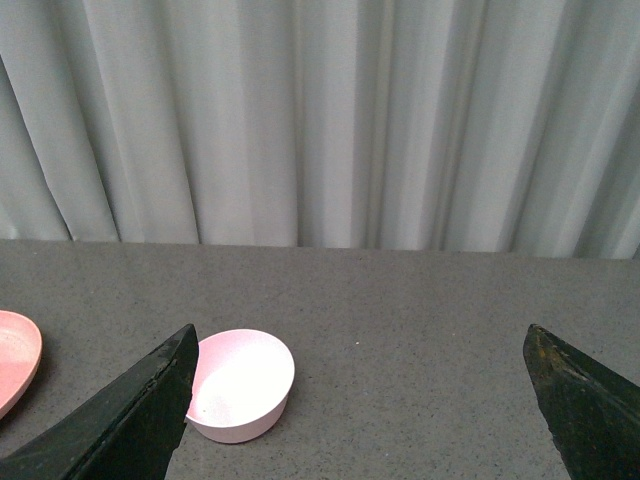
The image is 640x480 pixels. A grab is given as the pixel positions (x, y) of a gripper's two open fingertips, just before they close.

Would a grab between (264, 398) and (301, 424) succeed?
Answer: Yes

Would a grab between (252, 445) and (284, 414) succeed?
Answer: No

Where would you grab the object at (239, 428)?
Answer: [[269, 382], [303, 375]]

